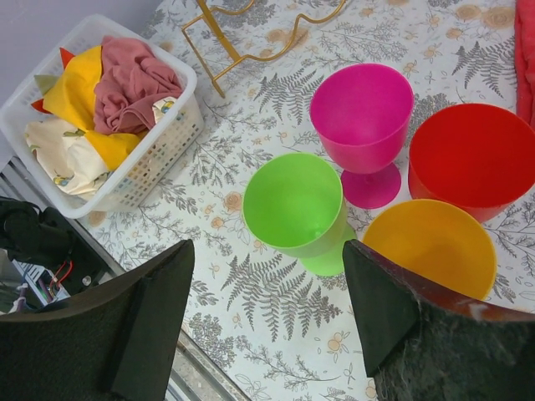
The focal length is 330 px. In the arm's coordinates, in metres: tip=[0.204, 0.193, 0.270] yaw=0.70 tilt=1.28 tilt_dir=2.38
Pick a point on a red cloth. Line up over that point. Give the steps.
Red cloth: at (136, 79)
Going straight down, the gripper lands at: (346, 302)
Error right in the picture: about -0.256 m
Error up in the picture: about 0.305 m
Picture right, in the arm's axes = (cos(yaw), sin(yaw)) = (cos(0.70), sin(0.70)) = (0.765, 0.644)
Picture up, in the arm's axes = (-sin(yaw), cos(yaw)) = (-0.644, 0.765)
Move = error right * picture right + error up * picture up = -0.256 * (0.765, 0.644) + 0.305 * (-0.644, 0.765) = (-0.392, 0.068) m
New position = tip + move = (0.204, 0.193) + (-0.392, 0.068) = (-0.188, 0.261) m
Length of the move = sqrt((-0.392)^2 + 0.068^2) = 0.398 m
Lined up already (within 0.02 m)? 0.398 >= 0.02, so no
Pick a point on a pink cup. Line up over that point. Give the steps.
Pink cup: at (361, 106)
Going straight down, the gripper lands at: (346, 302)
Error right in the picture: about 0.045 m
Error up in the picture: about 0.175 m
Picture right, in the arm's axes = (cos(yaw), sin(yaw)) = (cos(0.70), sin(0.70)) = (0.765, 0.644)
Picture up, in the arm's axes = (-sin(yaw), cos(yaw)) = (-0.644, 0.765)
Move = error right * picture right + error up * picture up = 0.045 * (0.765, 0.644) + 0.175 * (-0.644, 0.765) = (-0.078, 0.163) m
New position = tip + move = (0.204, 0.193) + (-0.078, 0.163) = (0.126, 0.356) m
Length of the move = sqrt((-0.078)^2 + 0.163^2) = 0.181 m
Lined up already (within 0.02 m)? 0.181 >= 0.02, so no
